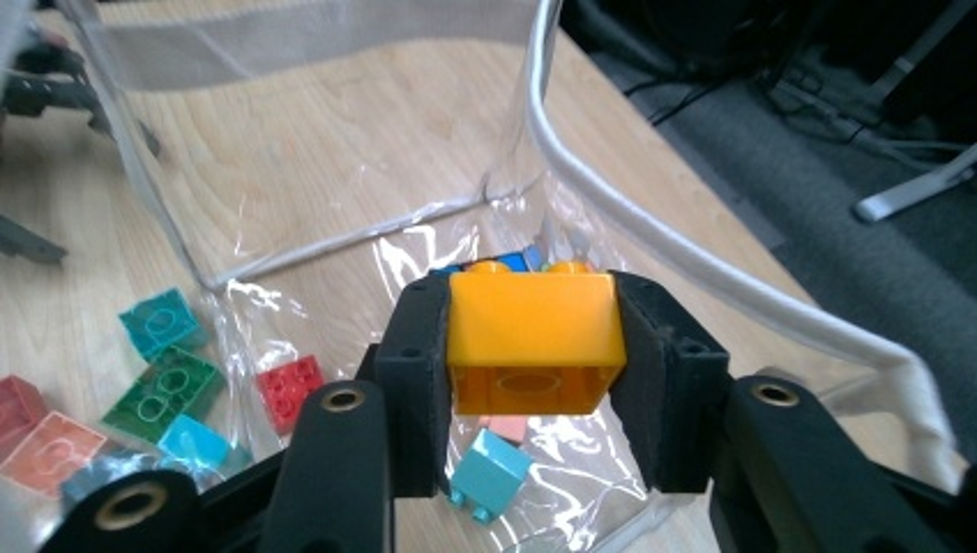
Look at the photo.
Question: Which way should a wrist camera swing, left or right, to re-center its view from the orange brick seen at 533,337 to the red brick seen at 289,388?
Answer: left

Question: If rows were numbered upward starting from the bottom edge, which of the orange brick seen at 533,337 or the light blue brick seen at 489,475 would be in a higher-numbered row?
Answer: the orange brick

Question: Would an on-camera flash light the light blue brick seen at 489,475 more strongly than the orange brick seen at 533,337?
Answer: no

Question: If a box is put right beside the red brick seen at 289,388 on its left-hand side in the picture, is it horizontally closer to the orange brick seen at 533,337 than the red brick seen at 289,388 is?
Answer: no

Question: Sorting items by how far they are from the camera, closest first, does the orange brick seen at 533,337 come after the light blue brick seen at 489,475?
Answer: no

